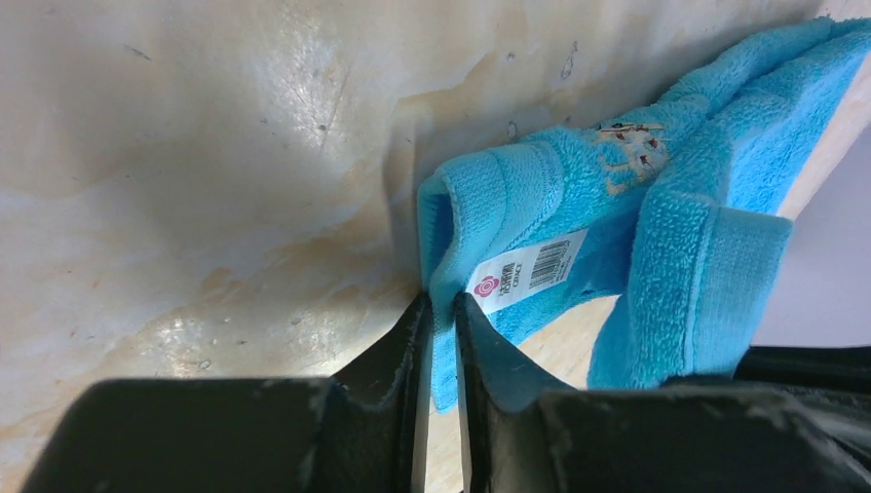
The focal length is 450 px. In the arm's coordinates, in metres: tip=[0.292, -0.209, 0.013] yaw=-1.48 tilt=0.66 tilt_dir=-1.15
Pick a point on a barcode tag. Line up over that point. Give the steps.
Barcode tag: at (524, 274)
Where the gripper would land: (442, 304)
Gap right in the image: about 0.028 m
Gap up in the image: about 0.007 m
Image right, in the arm's axes = (cos(yaw), sin(yaw)) = (cos(-1.48), sin(-1.48)) = (0.091, -0.996)
Image up, in the arm's axes = (-sin(yaw), cos(yaw)) = (0.996, 0.091)
Move = gap right * image right + gap up * image up = 0.028 * (0.091, -0.996) + 0.007 * (0.996, 0.091) = (0.010, -0.027) m
Target = tip + move = (0.292, -0.209) + (0.010, -0.027) = (0.302, -0.236) m
Length of the move = sqrt(0.010^2 + (-0.027)^2) = 0.029 m
Lined up already (within 0.02 m)? 0.029 >= 0.02, so no
